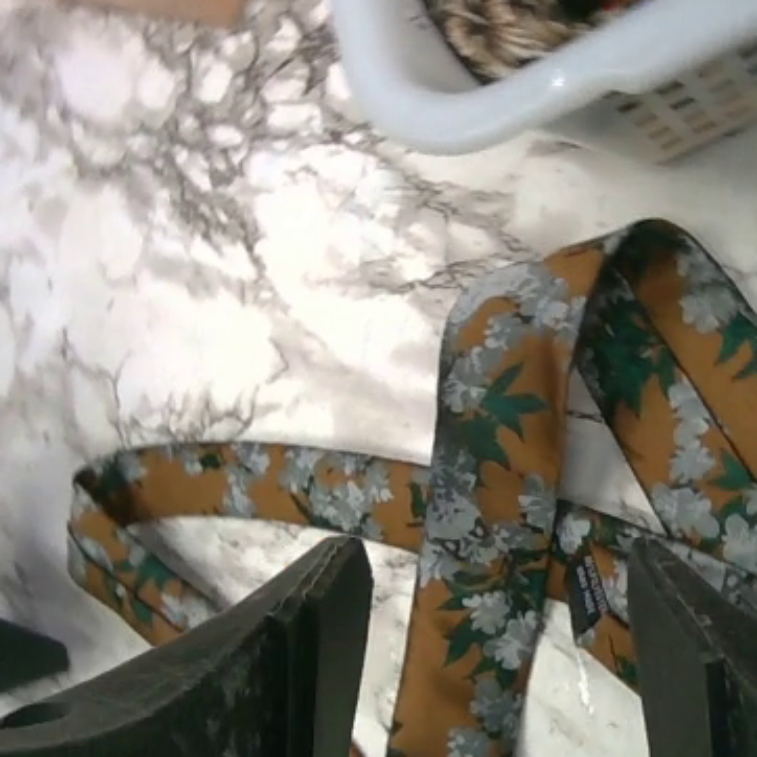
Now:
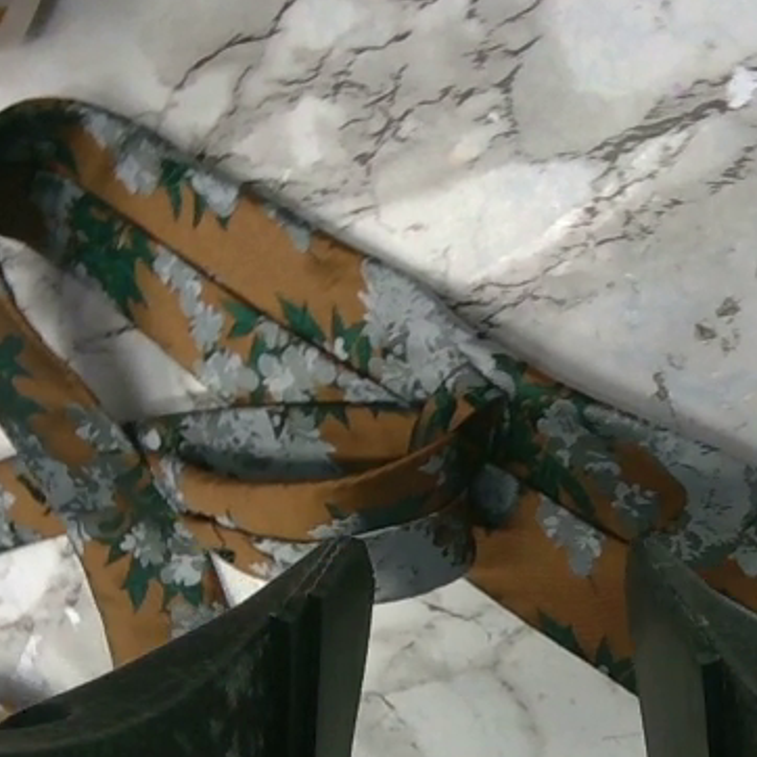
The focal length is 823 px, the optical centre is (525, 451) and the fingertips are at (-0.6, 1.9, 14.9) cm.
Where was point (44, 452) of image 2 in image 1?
[470, 493]
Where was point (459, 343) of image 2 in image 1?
out of view
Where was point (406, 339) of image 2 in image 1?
out of view
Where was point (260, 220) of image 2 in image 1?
out of view
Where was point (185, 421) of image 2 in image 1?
[626, 529]
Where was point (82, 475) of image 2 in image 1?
[487, 529]
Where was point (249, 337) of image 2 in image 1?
[731, 494]
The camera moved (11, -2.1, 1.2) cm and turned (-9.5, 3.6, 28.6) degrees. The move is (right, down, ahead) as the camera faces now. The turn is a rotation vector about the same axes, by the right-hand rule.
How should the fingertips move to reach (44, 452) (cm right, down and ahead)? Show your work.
Match in image 1: (470, 493)
Lens distortion: small
With the camera's turn undone = (470, 493) rotated by (9.5, -3.6, -28.6) degrees = (413, 396)
Disparity in x = 413 - 44 = 369 px
Pixels from centre = 413 - 525 = -112 px
Depth = (focal length * move right - pixels from centre * move ahead) / disparity = (823 * 11 - (-112) * 1.2) / 369 = (9053 - (-134.4)) / 369 = 9187.4 / 369 = 24.9 cm
Right of the camera ~ -14.7 cm
Down from the camera ~ 0.0 cm
Offset = (right, down, depth) - fingertips = (-14.7, 0.0, 24.9) - (-0.6, 1.9, 14.9) = (-14.1, -1.9, 10.0) cm
If I closed now, would that point be between the fingertips? no
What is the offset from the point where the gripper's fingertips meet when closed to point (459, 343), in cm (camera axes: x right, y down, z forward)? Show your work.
Match in image 1: out of view, so can't triangulate
Depth by eye ~ 19.4 cm
Right of the camera = (x - centre x) * depth / focal length = (459 - 525) * 19.4 / 823 = -1.6 cm
Down from the camera = (y - centre y) * depth / focal length = (343 - 451) * 19.4 / 823 = -2.5 cm
Offset = (right, down, depth) - fingertips = (-1.6, -2.5, 19.4) - (-0.6, 1.9, 14.9) = (-1.0, -4.4, 4.5) cm
If I closed now, would that point be between the fingertips? no
